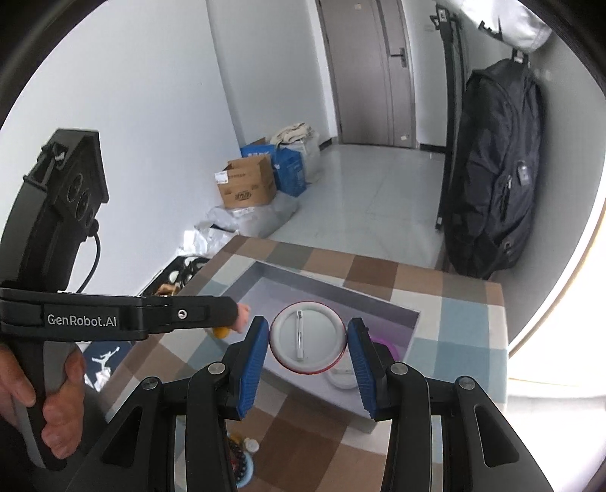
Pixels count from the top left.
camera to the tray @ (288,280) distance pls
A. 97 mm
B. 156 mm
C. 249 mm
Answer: C
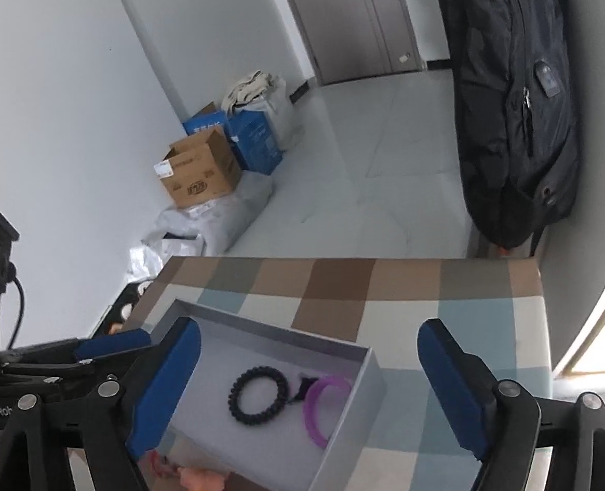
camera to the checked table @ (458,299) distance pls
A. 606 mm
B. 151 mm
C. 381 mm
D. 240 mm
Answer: D
